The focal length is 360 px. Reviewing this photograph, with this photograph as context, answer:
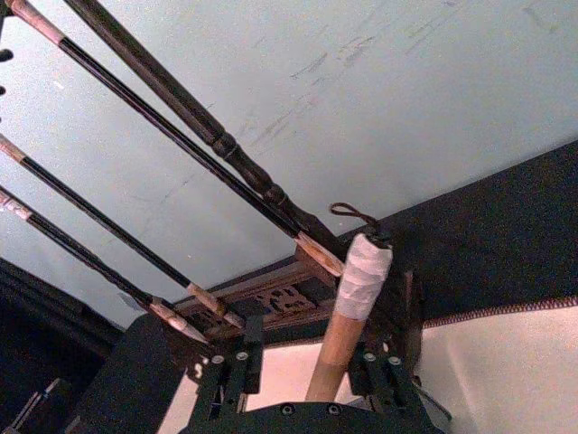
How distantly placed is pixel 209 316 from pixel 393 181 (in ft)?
0.78

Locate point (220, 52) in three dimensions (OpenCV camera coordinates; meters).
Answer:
(-0.062, -0.154, 0.332)

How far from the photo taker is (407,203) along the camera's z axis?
1.279ft

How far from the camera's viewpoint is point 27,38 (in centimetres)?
38.3

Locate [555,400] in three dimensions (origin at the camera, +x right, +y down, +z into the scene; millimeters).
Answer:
(140, 95, 183)

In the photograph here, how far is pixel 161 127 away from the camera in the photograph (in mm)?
182

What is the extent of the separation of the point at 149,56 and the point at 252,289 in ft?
0.62

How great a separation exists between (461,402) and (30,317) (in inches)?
40.15

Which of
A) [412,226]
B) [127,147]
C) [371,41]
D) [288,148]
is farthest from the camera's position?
[127,147]

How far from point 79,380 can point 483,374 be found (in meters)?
1.01

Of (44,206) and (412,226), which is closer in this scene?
(412,226)

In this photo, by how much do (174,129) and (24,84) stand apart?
38.2cm

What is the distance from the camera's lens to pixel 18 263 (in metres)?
0.89

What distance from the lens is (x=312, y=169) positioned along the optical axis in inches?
15.69

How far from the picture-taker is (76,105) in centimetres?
43.5

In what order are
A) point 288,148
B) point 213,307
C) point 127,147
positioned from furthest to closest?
point 127,147 → point 288,148 → point 213,307

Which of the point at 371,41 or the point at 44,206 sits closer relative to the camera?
the point at 371,41

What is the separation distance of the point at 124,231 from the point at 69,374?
85.5cm

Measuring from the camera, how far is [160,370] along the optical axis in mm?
577

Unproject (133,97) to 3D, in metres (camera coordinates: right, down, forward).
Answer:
(-0.077, -0.060, 0.177)

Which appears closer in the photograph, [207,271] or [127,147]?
[127,147]

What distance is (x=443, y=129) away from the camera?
1.049 ft

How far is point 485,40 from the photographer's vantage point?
26.3cm
